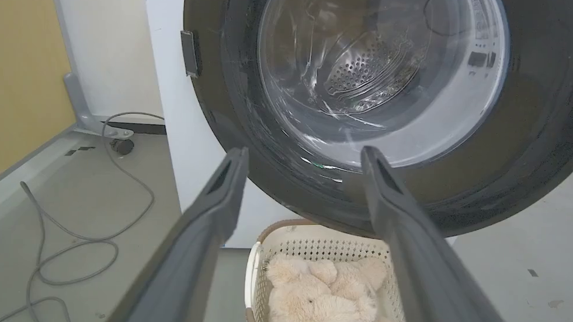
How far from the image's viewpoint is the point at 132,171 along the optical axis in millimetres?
950

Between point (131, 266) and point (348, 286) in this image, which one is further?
point (131, 266)

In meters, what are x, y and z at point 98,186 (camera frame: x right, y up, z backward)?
(-0.556, -0.074, -0.891)

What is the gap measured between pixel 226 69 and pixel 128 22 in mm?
720

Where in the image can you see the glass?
(365, 69)

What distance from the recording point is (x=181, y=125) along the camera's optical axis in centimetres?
48.9

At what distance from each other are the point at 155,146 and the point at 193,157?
628mm

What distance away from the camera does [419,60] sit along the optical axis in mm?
442

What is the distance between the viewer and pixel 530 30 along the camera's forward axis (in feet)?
1.09

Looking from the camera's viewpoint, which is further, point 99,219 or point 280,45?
point 99,219

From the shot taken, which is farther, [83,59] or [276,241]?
[83,59]

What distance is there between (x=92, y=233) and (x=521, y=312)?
3.301 ft

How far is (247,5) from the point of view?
37.2cm

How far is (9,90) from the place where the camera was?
2.517ft

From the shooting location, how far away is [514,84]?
1.240 feet

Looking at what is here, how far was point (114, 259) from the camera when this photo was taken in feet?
2.26

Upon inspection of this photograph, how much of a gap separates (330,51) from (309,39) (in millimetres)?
40

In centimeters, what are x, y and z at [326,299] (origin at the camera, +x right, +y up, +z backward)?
(6.3, -21.7, -46.0)
